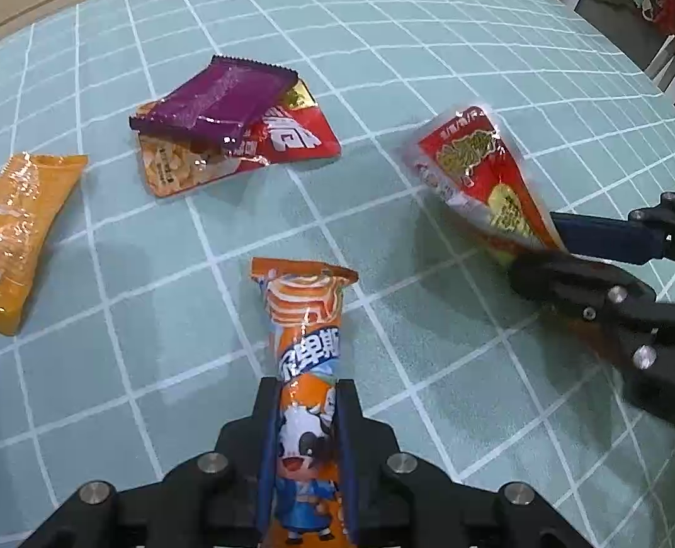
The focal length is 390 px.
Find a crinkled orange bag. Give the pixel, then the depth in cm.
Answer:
[12,237], 13.0 cm

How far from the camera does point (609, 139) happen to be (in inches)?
9.87

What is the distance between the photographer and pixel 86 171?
0.161 m

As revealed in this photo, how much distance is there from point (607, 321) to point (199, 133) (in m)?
0.180

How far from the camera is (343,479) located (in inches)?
3.18

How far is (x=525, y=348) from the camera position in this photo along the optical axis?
0.513ft

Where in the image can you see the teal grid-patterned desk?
[424, 55]

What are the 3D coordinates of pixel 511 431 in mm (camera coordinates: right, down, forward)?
(74, 64, 140)

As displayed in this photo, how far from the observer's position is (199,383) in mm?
130

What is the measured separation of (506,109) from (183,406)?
259mm

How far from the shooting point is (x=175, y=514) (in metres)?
0.057

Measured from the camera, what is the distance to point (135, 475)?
0.111 m

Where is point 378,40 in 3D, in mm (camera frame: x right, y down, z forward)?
(32, -168, 241)

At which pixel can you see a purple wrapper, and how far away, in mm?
(216, 102), 168 mm

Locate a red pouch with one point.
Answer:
(292, 139)

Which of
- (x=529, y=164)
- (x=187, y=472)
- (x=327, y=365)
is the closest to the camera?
(x=187, y=472)

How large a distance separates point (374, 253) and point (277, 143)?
0.069 m

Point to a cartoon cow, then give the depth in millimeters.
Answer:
[306,388], 105 millimeters

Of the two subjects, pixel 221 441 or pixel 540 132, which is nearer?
pixel 221 441

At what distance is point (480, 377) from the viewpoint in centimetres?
14.8

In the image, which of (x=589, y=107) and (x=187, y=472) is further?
(x=589, y=107)

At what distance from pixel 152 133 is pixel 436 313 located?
0.154m
